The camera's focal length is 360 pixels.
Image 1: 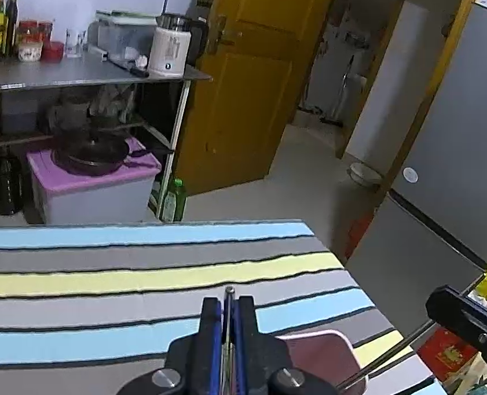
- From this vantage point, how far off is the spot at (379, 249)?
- Maybe 1.30 metres.
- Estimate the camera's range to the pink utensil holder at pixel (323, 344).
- Roughly 0.29 metres.
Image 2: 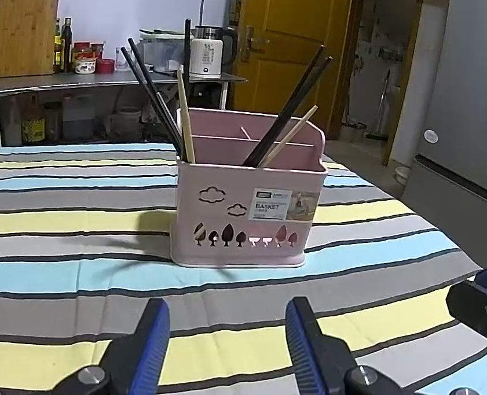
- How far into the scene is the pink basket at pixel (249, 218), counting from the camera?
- I'd estimate 0.34 metres.
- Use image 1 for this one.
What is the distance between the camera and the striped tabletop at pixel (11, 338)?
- Somewhere near 0.31 metres.
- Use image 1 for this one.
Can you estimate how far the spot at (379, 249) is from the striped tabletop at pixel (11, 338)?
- Just about 1.26 metres.
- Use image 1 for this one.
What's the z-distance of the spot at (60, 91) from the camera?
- Maybe 1.37 metres.
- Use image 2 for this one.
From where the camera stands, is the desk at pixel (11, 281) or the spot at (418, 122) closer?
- The desk at pixel (11, 281) is in front.
